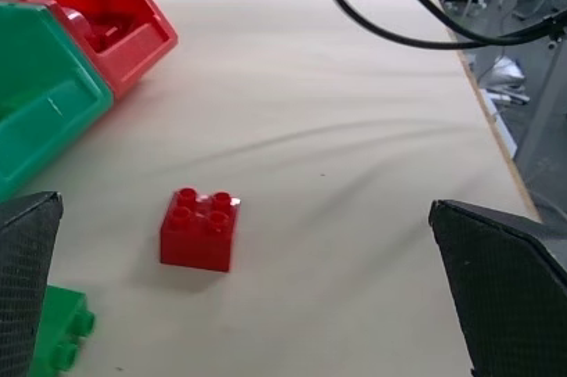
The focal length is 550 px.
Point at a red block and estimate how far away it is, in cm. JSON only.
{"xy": [197, 233], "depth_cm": 22.6}
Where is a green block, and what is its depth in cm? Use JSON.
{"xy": [67, 322], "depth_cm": 18.5}
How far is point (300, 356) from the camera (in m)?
0.19
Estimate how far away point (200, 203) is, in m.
0.24
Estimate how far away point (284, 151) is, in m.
0.32
